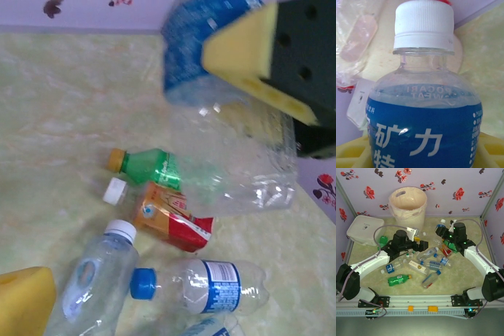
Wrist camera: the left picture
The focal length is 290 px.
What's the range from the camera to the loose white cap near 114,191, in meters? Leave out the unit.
0.321
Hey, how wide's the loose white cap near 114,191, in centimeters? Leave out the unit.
2.0
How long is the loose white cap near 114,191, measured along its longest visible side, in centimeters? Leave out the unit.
3.0
